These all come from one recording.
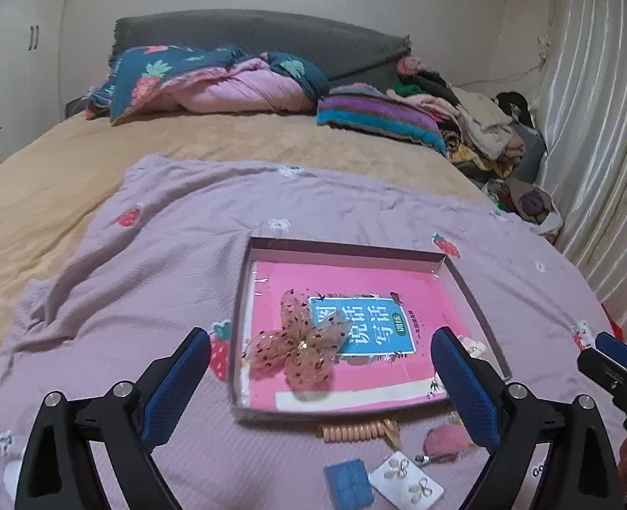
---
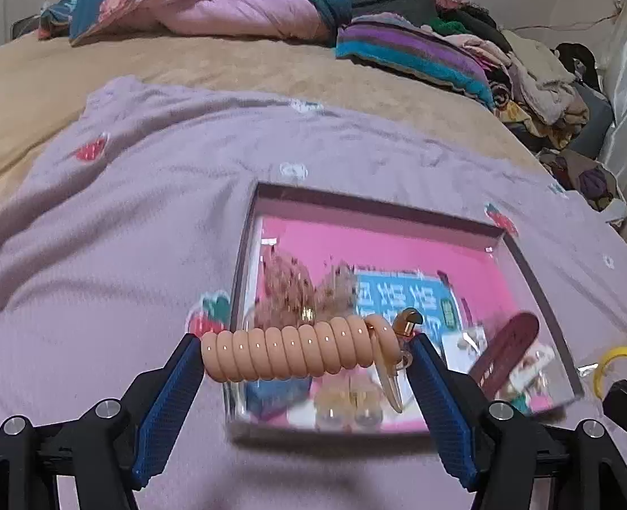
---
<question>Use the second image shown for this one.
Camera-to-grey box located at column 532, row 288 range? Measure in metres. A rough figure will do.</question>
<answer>Roughly 0.32 m</answer>
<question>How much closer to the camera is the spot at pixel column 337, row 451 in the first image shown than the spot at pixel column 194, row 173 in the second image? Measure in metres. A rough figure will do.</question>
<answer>0.14 m</answer>
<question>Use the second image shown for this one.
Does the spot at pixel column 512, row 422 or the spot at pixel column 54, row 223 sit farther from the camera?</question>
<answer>The spot at pixel column 54, row 223</answer>
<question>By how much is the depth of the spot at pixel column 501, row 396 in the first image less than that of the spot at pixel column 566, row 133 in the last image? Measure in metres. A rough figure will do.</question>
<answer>1.36 m</answer>
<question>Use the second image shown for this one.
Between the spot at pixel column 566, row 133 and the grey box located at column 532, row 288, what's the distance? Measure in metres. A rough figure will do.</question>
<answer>Roughly 1.72 m</answer>
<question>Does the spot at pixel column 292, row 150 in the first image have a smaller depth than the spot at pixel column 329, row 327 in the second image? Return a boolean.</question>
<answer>False</answer>
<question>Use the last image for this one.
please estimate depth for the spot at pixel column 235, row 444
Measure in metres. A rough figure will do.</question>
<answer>Roughly 0.19 m</answer>
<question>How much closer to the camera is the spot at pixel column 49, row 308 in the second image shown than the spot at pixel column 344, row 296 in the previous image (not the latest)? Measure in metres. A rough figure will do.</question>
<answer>0.14 m</answer>
